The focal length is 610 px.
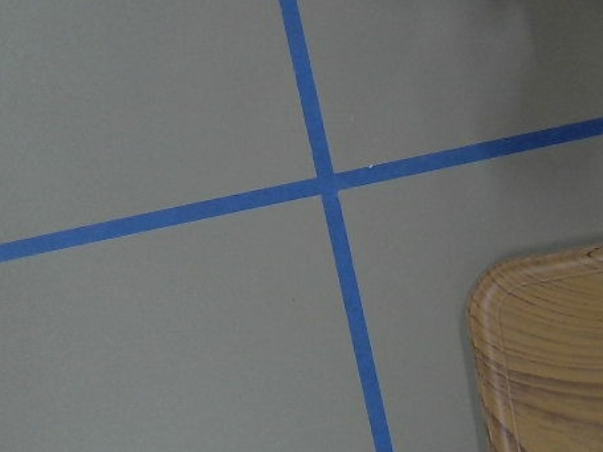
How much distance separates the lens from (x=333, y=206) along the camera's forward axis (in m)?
0.357

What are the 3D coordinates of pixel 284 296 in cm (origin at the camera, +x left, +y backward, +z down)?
(1.0, -35.7, 4.1)

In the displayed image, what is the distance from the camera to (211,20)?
35.8cm

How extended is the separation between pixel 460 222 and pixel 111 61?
0.219 metres

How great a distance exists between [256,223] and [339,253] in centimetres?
5.1

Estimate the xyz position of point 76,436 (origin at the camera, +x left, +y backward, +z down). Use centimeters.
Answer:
(12.9, -36.0, 12.1)

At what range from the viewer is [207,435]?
358 mm

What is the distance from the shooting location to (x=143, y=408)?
0.359 metres

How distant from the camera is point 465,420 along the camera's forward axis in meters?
0.353

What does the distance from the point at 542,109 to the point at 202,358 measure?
24.6 cm

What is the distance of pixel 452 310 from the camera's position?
35.4 cm

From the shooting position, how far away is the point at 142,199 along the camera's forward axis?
1.179 feet

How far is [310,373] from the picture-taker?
0.356 metres

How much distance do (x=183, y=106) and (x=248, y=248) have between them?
0.291ft

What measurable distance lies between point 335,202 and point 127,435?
18.0 cm

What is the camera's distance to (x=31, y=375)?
0.361 m

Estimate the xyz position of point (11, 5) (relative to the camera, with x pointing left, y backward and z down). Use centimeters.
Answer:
(16.2, -36.2, -12.3)

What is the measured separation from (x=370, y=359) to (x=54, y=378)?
181 millimetres
